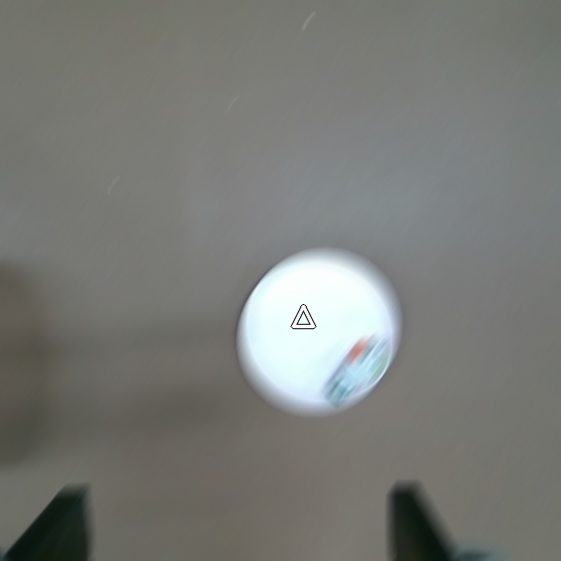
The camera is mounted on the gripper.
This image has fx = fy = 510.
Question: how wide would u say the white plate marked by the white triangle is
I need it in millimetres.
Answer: 187

